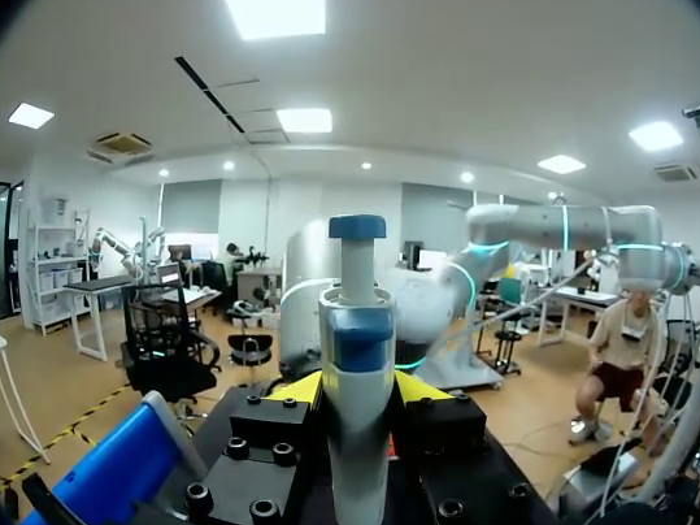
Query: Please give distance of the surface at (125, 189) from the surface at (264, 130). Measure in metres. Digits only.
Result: 3.53
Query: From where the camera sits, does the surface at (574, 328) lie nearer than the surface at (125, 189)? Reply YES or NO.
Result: YES
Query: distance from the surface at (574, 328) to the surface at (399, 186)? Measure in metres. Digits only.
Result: 4.31
